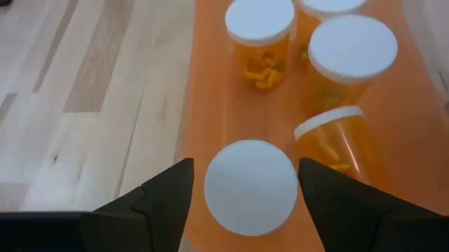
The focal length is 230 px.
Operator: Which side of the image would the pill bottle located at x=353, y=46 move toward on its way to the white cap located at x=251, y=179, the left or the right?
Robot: left
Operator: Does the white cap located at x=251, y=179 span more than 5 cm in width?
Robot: No.
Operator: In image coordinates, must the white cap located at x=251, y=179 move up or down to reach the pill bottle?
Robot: up
